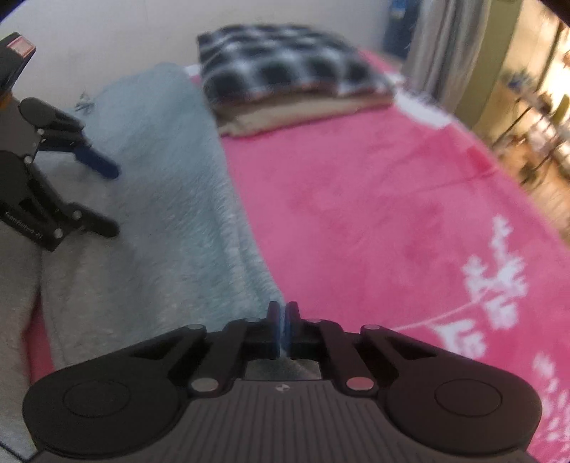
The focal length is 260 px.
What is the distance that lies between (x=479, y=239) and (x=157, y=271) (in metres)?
0.249

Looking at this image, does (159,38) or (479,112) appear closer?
(159,38)

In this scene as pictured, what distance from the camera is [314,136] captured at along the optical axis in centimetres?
24.2

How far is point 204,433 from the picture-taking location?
3.9 cm

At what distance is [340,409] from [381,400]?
0.036 ft

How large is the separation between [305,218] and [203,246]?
7.2cm

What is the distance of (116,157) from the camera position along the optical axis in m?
0.222

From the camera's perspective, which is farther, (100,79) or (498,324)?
(100,79)

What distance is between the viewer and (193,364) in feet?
0.235

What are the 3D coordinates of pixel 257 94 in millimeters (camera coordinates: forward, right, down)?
(236, -27, -148)

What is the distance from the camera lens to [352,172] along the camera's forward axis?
0.704 feet

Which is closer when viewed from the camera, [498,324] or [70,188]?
[498,324]

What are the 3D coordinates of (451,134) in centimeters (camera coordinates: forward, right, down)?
(26.9, 21.4, -13.7)

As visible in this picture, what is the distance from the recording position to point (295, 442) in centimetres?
3.9

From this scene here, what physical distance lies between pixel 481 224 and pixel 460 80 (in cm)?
125.2

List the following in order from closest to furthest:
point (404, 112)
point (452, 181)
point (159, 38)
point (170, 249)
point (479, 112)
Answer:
point (170, 249)
point (452, 181)
point (404, 112)
point (159, 38)
point (479, 112)

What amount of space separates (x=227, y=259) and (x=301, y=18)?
1226 mm

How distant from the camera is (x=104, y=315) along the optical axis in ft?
0.440

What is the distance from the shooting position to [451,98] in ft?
3.290

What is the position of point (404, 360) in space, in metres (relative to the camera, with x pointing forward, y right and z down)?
(0.062, 0.033, 0.033)

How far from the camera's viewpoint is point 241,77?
219 millimetres

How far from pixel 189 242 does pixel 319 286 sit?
0.088 metres

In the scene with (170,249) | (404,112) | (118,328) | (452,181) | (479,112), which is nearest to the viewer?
(118,328)
